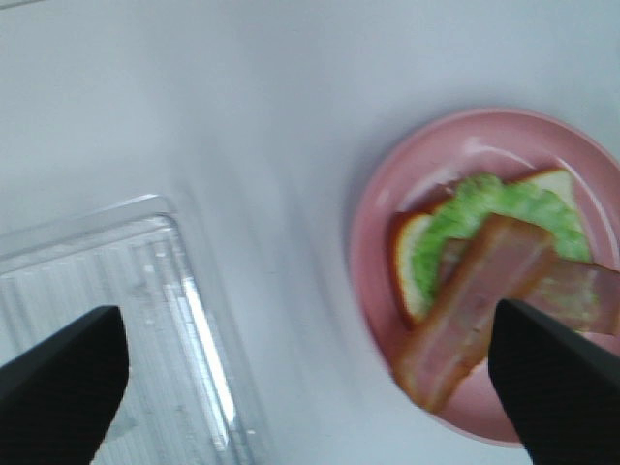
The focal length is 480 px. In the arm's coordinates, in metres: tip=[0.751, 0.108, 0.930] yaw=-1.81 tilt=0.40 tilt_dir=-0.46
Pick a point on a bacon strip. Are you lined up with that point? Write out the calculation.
Bacon strip: at (449, 344)
Where the gripper would land: (273, 264)
Gap right in the picture ≈ 0.106 m
Gap up in the picture ≈ -0.043 m
Picture right, in the arm's axes = (cos(yaw), sin(yaw)) = (cos(-1.81), sin(-1.81)) = (-0.237, -0.972)
Picture up, in the arm's axes = (-sin(yaw), cos(yaw)) = (0.972, -0.237)
Move = gap right * picture right + gap up * picture up = 0.106 * (-0.237, -0.972) + (-0.043) * (0.972, -0.237) = (-0.067, -0.093) m
Goal = tip + move = (0.751, 0.108) + (-0.067, -0.093) = (0.684, 0.015) m
Distance to move = sqrt((-0.067)^2 + (-0.093)^2) = 0.115 m
Lined up (within 0.02 m)? 0.115 >= 0.02, so no
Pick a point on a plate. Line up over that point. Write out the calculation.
Plate: at (509, 142)
Where the gripper would land: (273, 264)
Gap right in the picture ≈ 0.153 m
Gap up in the picture ≈ 0.085 m
Picture right, in the arm's axes = (cos(yaw), sin(yaw)) = (cos(-1.81), sin(-1.81)) = (-0.237, -0.972)
Picture up, in the arm's axes = (-sin(yaw), cos(yaw)) = (0.972, -0.237)
Move = gap right * picture right + gap up * picture up = 0.153 * (-0.237, -0.972) + 0.085 * (0.972, -0.237) = (0.046, -0.169) m
Goal = tip + move = (0.751, 0.108) + (0.046, -0.169) = (0.797, -0.061) m
Distance to move = sqrt(0.046^2 + (-0.169)^2) = 0.175 m
Lined up before the move (within 0.02 m)? 0.175 >= 0.02, so no
